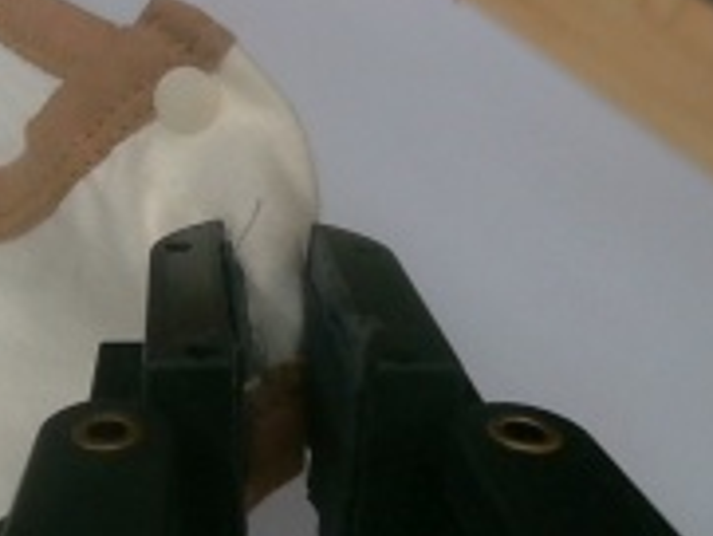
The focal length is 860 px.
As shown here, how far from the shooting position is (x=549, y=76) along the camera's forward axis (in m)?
0.286

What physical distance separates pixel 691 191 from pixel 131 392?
0.228 meters

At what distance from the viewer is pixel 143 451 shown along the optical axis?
66 millimetres

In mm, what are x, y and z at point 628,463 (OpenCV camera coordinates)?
(63, 47, 222)

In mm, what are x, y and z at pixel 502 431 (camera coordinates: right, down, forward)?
(11, 13, 74)

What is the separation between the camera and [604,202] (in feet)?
0.864

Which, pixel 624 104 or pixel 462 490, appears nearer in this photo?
pixel 462 490

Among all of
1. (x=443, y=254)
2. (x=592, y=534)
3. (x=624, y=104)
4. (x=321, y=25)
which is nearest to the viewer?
(x=592, y=534)

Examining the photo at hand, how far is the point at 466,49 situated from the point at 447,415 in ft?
0.740

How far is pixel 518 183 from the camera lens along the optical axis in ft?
0.853

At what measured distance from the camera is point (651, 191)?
0.270 meters

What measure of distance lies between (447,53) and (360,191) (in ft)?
0.214

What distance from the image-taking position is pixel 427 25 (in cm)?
28.8

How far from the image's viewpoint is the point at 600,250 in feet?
0.833

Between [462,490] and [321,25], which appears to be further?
[321,25]

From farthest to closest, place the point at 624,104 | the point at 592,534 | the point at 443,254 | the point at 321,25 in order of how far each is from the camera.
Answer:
the point at 624,104 → the point at 321,25 → the point at 443,254 → the point at 592,534

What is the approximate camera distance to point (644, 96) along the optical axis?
0.323 metres

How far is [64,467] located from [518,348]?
17.9 centimetres

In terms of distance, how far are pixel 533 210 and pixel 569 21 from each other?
114 millimetres

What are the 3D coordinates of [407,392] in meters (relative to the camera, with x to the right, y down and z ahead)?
(0.004, 0.011, 0.076)

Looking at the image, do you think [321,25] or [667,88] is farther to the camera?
[667,88]

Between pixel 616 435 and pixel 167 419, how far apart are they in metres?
0.176

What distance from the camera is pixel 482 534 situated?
6.6 cm
